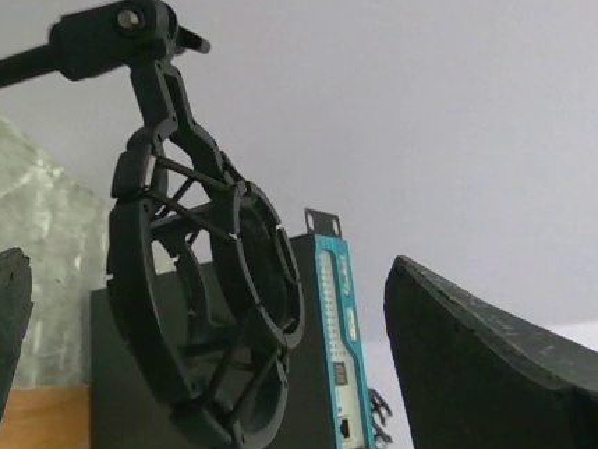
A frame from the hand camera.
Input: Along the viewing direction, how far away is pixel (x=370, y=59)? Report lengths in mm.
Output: 521 mm
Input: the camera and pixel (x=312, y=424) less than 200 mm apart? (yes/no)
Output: no
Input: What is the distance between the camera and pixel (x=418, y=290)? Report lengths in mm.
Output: 128 mm
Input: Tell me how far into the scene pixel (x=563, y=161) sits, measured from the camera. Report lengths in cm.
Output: 67.1 cm
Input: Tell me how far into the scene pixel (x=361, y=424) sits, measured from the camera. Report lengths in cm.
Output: 43.9 cm
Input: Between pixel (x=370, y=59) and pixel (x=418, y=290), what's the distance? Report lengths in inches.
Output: 16.7 in
